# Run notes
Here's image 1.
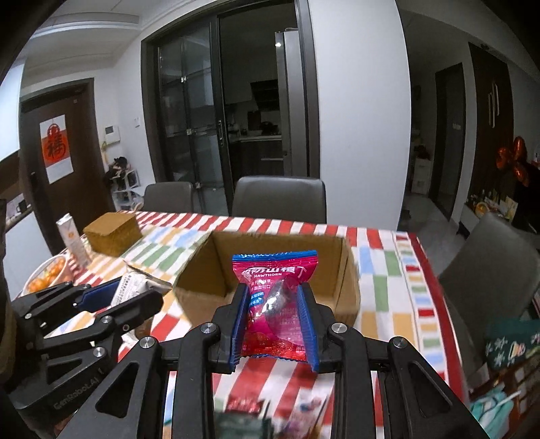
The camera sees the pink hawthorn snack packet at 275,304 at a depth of 10 centimeters.
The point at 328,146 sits 121 centimeters from the camera.
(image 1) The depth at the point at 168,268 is 51 centimeters.
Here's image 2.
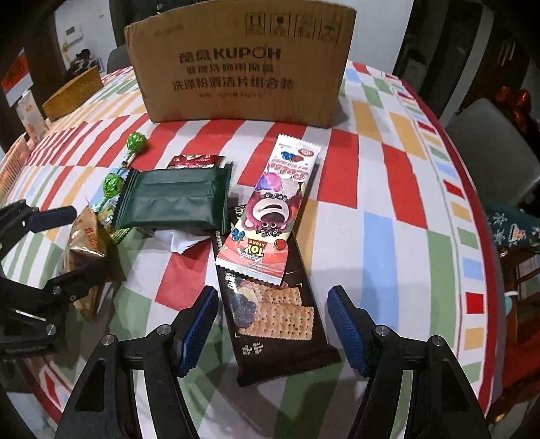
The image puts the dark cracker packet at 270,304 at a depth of 11 centimeters.
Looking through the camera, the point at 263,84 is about 17 centimeters away.
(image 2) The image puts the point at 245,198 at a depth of 17 centimeters.
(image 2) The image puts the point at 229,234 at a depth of 13 centimeters.
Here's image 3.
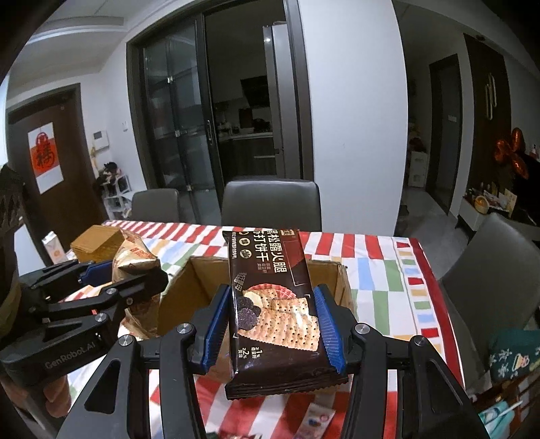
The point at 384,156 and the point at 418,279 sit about 95 centimeters from each other.
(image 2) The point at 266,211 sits 13 centimeters from the camera.
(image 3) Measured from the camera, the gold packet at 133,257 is 13 centimeters away.
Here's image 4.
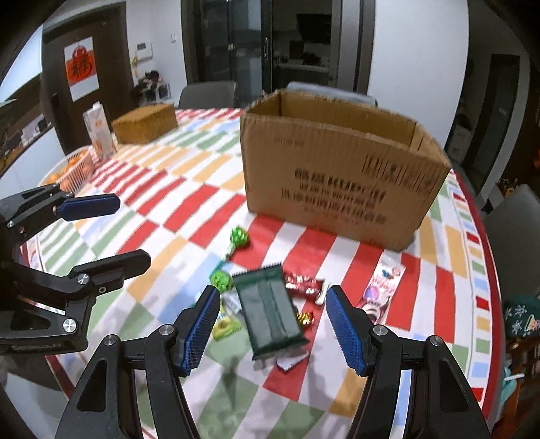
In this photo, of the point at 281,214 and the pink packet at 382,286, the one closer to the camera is the pink packet at 382,286.
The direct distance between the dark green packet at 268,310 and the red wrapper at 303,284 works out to 5 centimeters.
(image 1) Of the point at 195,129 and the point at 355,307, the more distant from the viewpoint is the point at 195,129.
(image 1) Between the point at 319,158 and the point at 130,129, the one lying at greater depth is the point at 130,129.
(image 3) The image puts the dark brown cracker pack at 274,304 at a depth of 11 centimeters.
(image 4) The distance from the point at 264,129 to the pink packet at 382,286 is 22 centimeters.
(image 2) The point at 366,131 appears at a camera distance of 23 centimeters.
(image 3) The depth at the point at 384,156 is 108 centimeters.
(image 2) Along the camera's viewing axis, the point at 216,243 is 13 centimeters out.
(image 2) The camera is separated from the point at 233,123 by 22 centimeters.
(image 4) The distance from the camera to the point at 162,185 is 37 centimeters.
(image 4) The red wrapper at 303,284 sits 21 centimeters from the camera.
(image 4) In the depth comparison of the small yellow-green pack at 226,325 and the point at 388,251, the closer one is the small yellow-green pack at 226,325.
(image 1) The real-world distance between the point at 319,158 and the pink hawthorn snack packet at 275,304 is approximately 132 centimeters.
